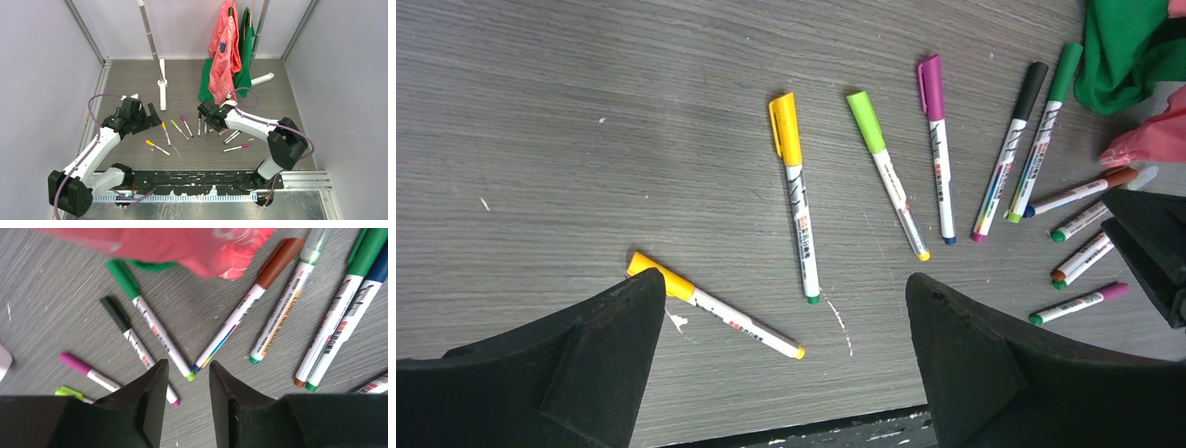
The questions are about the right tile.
Lateral shift needed to align the end effector with the pens located at (802,234)? (Unit: millimetres) No need to be exact. Digits only. Positive means right.
11
Please estimate the fingertips' distance from the pen caps located at (785,129). (Unit: millimetres) No need to be exact. Digits only.
111
How far forward of the tool tip is the pens located at (802,234), along the tool axis? (Unit: millimetres) No need to be exact. Digits only.
80
